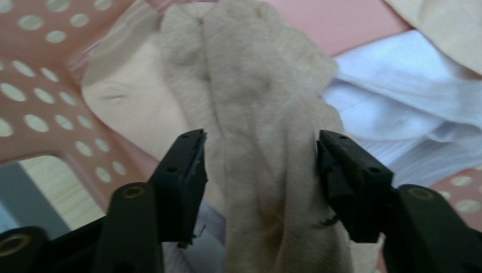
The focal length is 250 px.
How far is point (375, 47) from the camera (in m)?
0.150
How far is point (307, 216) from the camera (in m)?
0.083
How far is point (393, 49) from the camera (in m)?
0.150
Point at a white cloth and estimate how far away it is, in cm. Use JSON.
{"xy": [392, 107], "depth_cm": 13.4}
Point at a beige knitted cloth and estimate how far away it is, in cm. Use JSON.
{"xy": [262, 102], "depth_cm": 10.4}
